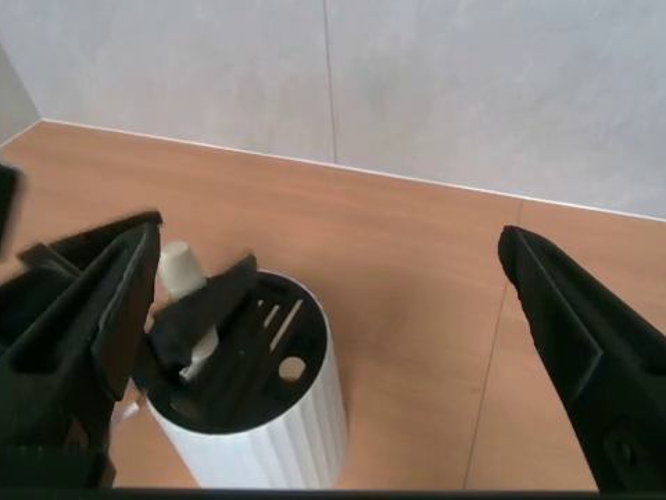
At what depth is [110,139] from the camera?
995 millimetres

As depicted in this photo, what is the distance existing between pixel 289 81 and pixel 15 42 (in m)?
0.64

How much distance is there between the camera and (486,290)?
0.62m

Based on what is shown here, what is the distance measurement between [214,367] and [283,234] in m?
0.41

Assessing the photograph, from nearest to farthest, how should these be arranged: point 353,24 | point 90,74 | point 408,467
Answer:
point 408,467, point 353,24, point 90,74

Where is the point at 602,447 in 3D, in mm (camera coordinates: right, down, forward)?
(49, 36, 86)

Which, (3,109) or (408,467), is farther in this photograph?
(3,109)

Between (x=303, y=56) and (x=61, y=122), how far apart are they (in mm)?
688

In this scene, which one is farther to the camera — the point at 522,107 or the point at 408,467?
the point at 522,107

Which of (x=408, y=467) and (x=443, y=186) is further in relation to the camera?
(x=443, y=186)

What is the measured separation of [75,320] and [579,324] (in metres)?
0.10

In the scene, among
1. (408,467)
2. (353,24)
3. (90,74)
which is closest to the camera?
(408,467)

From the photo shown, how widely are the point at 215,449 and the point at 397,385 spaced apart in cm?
27.2

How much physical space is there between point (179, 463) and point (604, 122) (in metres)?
0.68

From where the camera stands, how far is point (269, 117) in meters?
0.82

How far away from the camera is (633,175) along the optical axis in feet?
2.19

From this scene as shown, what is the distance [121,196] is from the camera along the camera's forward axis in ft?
2.76

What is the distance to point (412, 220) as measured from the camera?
72.4cm

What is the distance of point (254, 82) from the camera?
77.5cm

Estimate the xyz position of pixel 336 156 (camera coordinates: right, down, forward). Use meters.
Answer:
(0.005, -0.170, 0.824)

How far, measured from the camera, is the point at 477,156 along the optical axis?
72.6cm

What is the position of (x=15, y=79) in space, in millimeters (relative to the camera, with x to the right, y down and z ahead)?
(-728, -392, 981)

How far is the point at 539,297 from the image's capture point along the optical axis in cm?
10.7
